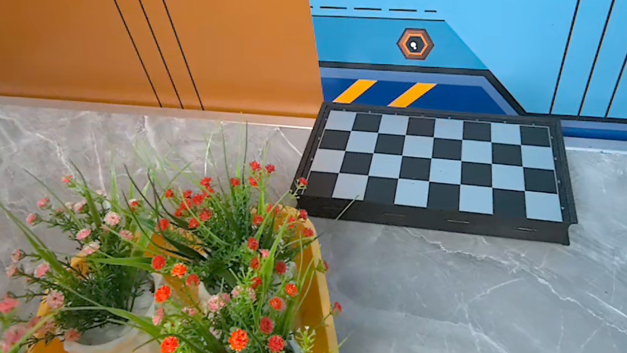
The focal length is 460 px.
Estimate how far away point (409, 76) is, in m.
0.63
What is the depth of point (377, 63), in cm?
62.4
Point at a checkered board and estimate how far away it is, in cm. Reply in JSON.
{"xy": [394, 166], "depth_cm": 54.8}
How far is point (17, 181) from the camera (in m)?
0.61
